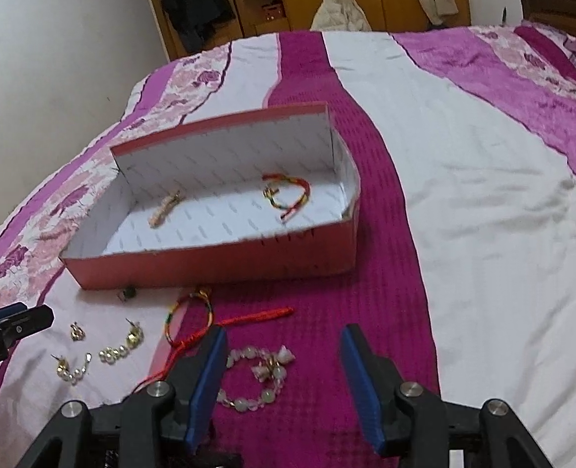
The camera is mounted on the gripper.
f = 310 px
Prompt: Which of pixel <466, 109> and pixel <445, 16> is at the front, depth-wise?
Response: pixel <466, 109>

Prompt: Figure out the depth difference between pixel <65, 291> and the closer pixel <436, 377>
Answer in cm. Roughly is fine. Leave out the unit.
Response: 12

Prompt: Which of the two, pixel <493, 117> or pixel <74, 280>, is further from the camera?
Response: pixel <493, 117>

Prompt: How far is pixel <445, 16> from pixel <322, 192> (cm)? Roughly is fine. Leave out the unit.
Response: 263

